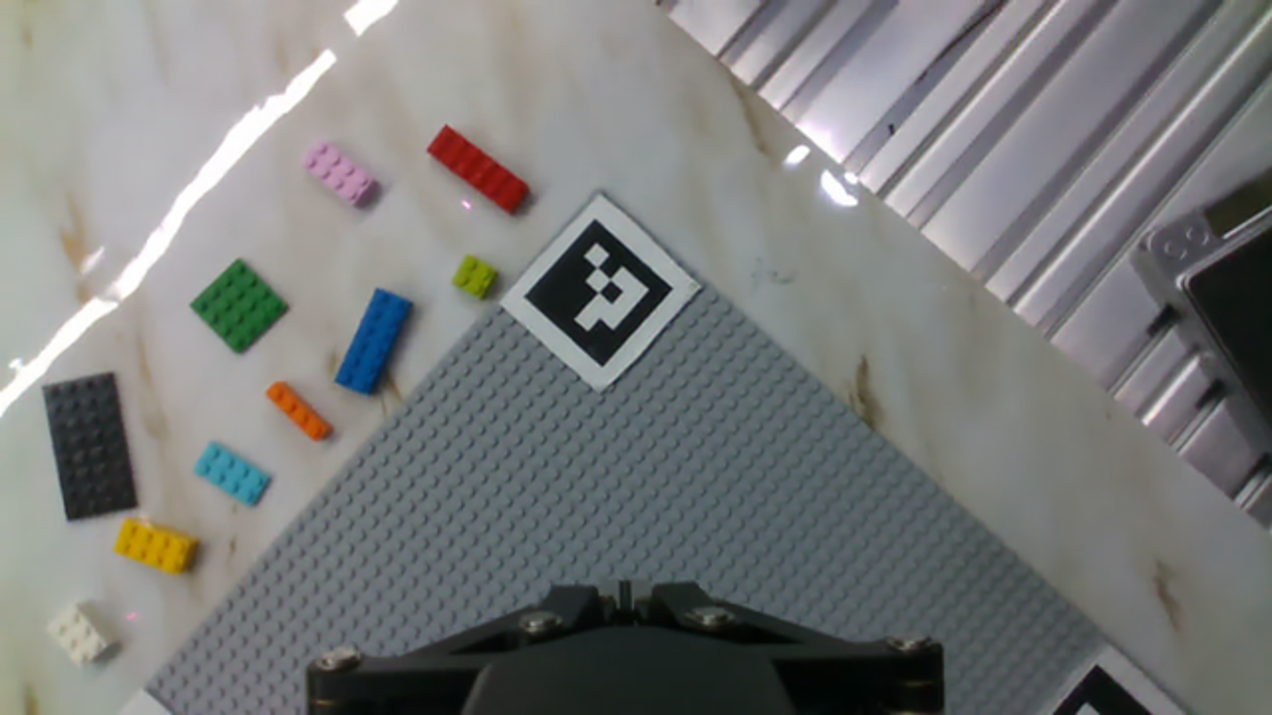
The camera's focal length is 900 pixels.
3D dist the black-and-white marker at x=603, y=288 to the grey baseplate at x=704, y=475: 0.10 metres
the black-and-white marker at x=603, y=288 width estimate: 0.07 metres
